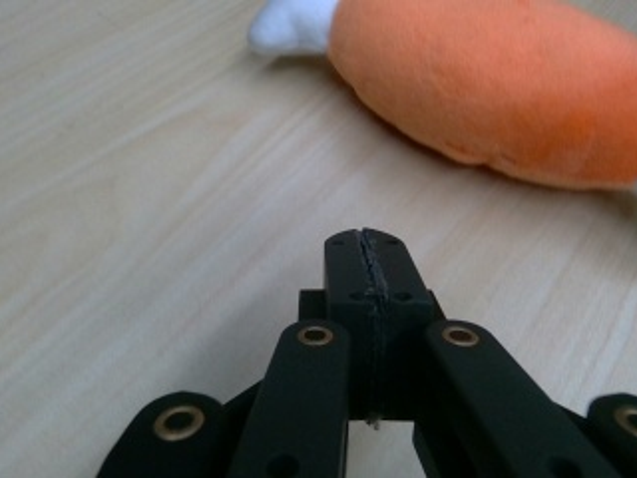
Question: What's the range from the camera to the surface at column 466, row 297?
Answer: 5.9 inches

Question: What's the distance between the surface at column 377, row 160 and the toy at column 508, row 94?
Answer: 2.1 inches

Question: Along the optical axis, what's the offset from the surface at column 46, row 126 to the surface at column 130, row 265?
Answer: -1.0 inches

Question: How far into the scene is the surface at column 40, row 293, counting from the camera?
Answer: 5.6 inches

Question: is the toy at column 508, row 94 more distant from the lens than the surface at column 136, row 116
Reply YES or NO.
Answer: NO

